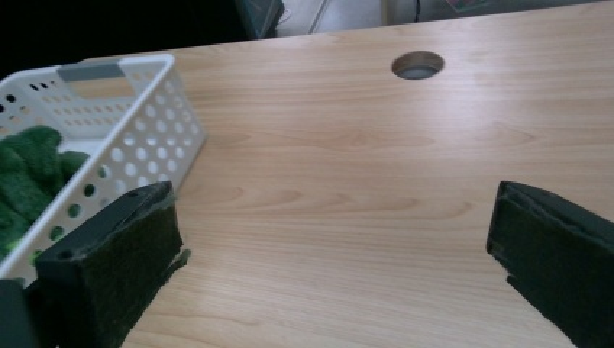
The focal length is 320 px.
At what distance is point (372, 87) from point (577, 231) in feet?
0.84

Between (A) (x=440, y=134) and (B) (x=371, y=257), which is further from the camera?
(A) (x=440, y=134)

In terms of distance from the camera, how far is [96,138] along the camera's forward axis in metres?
0.35

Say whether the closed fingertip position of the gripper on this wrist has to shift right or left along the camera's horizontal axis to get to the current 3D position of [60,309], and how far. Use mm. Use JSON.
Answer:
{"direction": "left", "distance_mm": 53}

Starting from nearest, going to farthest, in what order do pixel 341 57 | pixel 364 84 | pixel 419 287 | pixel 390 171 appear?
pixel 419 287 → pixel 390 171 → pixel 364 84 → pixel 341 57

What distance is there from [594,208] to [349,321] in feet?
0.52

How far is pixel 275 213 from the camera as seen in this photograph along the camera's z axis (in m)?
0.23

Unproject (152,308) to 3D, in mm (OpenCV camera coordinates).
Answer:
(-102, 89, 208)

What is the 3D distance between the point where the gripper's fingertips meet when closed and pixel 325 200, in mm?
120

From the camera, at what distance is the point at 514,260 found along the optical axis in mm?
77

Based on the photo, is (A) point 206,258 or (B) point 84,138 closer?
(A) point 206,258

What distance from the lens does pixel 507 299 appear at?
0.16m

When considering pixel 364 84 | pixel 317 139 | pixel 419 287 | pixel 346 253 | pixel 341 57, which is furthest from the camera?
pixel 341 57

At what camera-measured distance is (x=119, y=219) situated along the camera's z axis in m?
0.07

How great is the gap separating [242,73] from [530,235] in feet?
1.17

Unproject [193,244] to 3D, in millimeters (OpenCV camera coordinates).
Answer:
(-84, 53, 234)

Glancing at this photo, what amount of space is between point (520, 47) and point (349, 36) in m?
0.17

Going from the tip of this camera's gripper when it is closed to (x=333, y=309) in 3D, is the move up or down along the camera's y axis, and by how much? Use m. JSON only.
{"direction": "down", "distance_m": 0.072}

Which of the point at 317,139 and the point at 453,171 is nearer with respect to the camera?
the point at 453,171

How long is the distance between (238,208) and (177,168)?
70mm

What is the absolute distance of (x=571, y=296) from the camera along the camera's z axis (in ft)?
0.21

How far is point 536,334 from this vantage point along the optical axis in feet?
0.50

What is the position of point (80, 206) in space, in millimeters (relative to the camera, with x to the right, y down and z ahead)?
(-135, 20, 187)

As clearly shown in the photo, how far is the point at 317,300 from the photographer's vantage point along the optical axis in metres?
0.19

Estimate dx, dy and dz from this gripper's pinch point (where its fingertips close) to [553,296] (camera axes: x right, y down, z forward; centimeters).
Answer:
(4.4, 2.0, -4.5)

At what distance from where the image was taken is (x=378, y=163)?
0.24 metres

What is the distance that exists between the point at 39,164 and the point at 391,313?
262 millimetres
